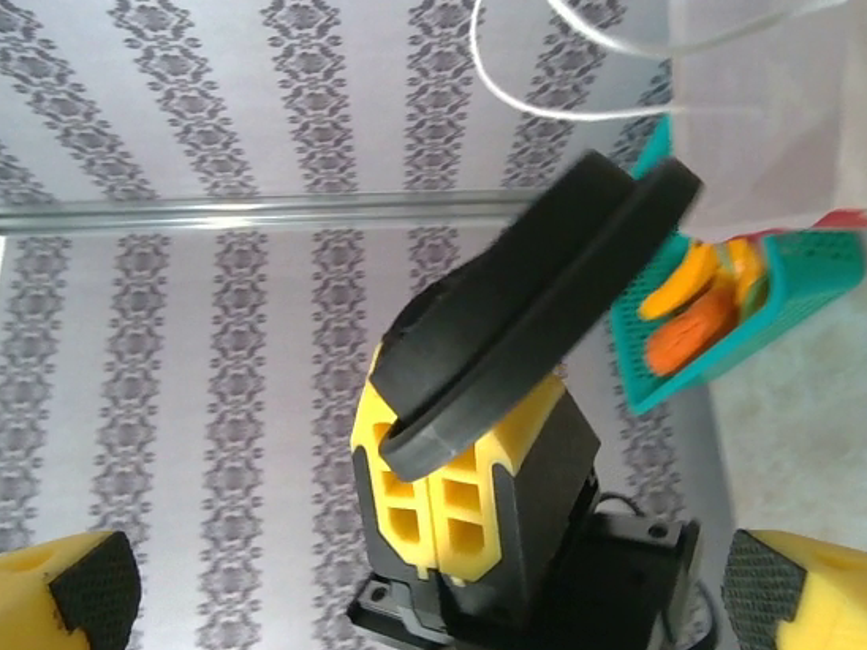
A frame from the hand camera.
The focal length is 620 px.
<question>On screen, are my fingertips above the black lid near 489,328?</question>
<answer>No</answer>
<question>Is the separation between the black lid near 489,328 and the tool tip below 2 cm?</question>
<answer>No</answer>
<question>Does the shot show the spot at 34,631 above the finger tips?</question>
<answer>No</answer>
